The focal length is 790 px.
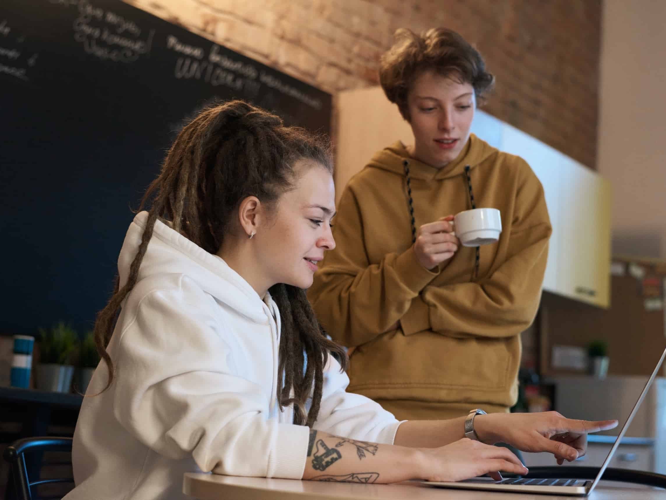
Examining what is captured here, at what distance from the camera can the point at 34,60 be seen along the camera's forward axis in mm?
2711

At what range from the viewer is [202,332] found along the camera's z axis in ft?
3.60

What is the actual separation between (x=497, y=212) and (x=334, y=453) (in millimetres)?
880

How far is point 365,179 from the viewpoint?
2.08 metres

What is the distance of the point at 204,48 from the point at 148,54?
0.29 m

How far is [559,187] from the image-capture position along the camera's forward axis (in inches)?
182

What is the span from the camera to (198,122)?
1418 millimetres

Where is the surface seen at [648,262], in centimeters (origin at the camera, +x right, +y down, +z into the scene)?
(207, 8, 518)

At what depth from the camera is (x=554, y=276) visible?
14.7 ft

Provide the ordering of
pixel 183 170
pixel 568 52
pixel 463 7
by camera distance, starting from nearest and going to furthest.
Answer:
pixel 183 170, pixel 463 7, pixel 568 52

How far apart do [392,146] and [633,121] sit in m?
4.19

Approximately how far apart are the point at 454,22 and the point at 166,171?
3.67 meters

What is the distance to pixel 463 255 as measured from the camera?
1.94 m

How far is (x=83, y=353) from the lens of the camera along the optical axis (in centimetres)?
263

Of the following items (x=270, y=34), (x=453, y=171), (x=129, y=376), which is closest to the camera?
(x=129, y=376)

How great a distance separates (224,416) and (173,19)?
8.51 ft

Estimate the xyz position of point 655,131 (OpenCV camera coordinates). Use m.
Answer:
(2.29, -0.84, 5.61)

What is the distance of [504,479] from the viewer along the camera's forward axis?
1223 mm

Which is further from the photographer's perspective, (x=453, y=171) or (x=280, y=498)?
(x=453, y=171)

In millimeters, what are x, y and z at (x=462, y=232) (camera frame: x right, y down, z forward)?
(286, -39, 1747)

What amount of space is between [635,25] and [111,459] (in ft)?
18.8

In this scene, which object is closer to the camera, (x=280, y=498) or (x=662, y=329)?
(x=280, y=498)
